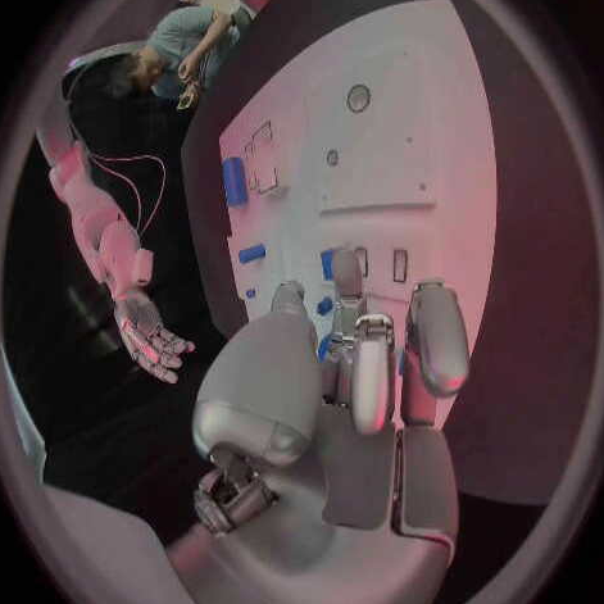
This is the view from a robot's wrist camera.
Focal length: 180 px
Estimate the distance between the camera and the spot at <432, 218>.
4.0 inches
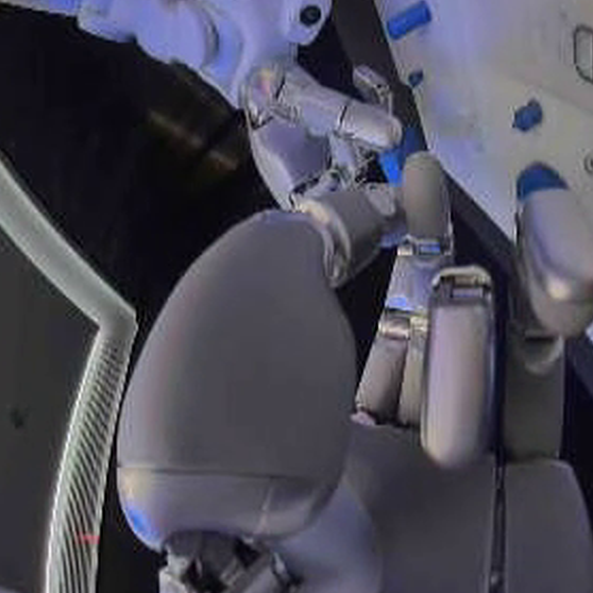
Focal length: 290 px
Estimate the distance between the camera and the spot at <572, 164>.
4.4 inches
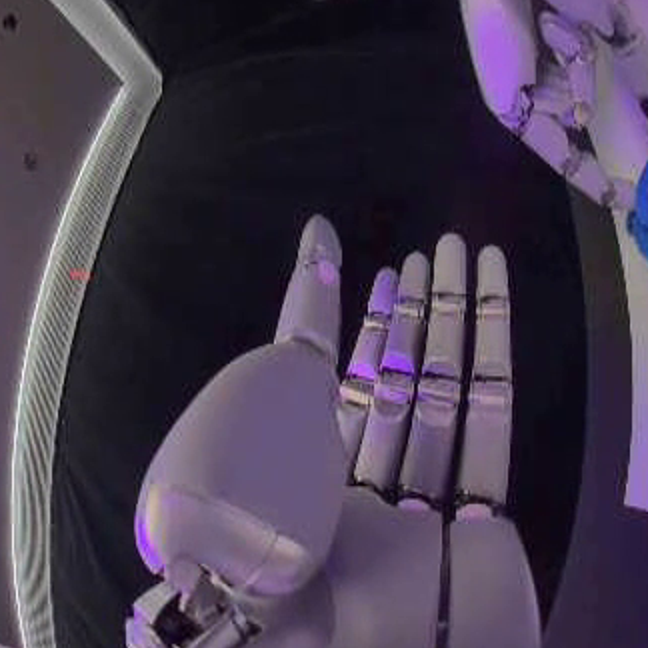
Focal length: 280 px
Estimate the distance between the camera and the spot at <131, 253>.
40.9 inches
